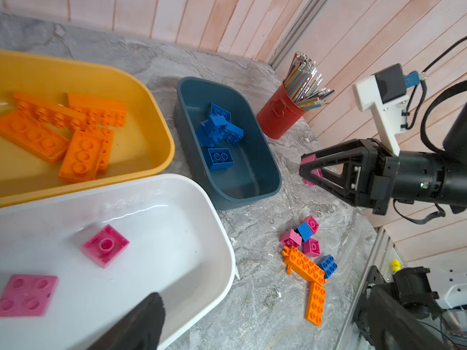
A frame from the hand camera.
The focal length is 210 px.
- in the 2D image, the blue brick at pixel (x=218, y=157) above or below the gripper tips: Above.
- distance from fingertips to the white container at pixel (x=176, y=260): 23.8cm.
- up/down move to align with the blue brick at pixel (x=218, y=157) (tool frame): Down: 5.2cm.
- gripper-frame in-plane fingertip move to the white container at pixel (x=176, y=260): Left: 12.1cm, down: 13.5cm.
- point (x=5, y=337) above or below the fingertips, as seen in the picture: Below.
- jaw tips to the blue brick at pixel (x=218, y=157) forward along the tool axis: 31.8cm.
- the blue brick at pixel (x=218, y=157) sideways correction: Left: 8.5cm.
